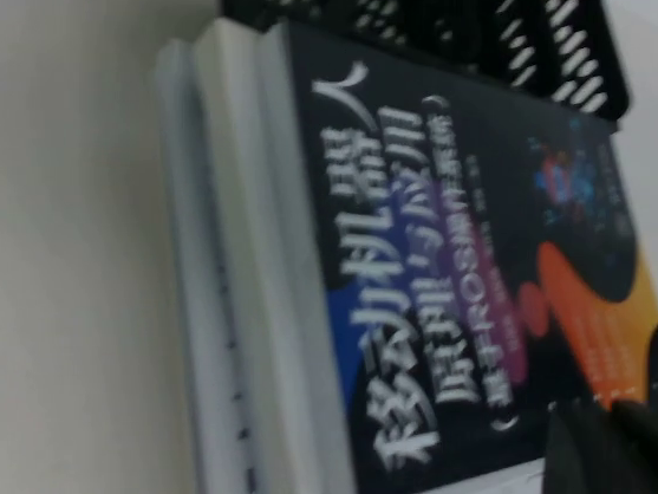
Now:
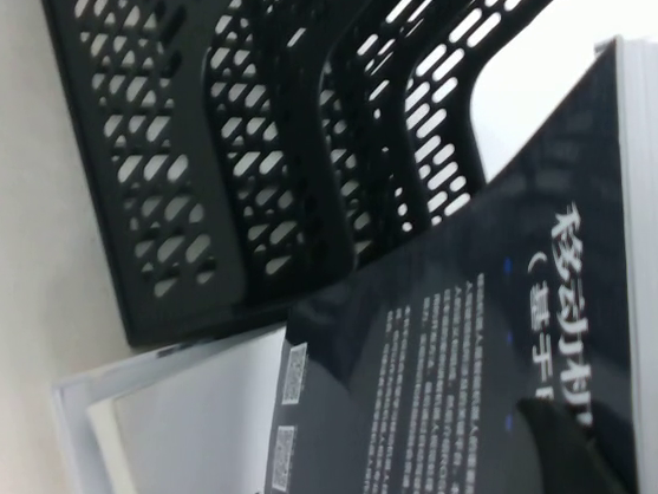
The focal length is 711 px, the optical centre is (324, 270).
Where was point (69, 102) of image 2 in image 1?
out of view
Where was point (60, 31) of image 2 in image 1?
out of view
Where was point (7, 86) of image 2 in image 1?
out of view
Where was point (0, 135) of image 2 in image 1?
out of view
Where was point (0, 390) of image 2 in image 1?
[127, 118]
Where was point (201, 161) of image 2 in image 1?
out of view
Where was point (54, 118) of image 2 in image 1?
out of view
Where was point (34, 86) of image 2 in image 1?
out of view
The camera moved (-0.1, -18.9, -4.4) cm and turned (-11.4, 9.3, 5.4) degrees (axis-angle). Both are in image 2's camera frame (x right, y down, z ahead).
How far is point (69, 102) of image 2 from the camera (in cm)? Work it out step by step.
Same point in image 1: out of view, so can't triangulate
Estimated depth ~ 40.9 cm
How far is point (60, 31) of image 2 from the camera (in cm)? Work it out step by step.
Same point in image 1: out of view, so can't triangulate
Estimated depth ~ 40.3 cm
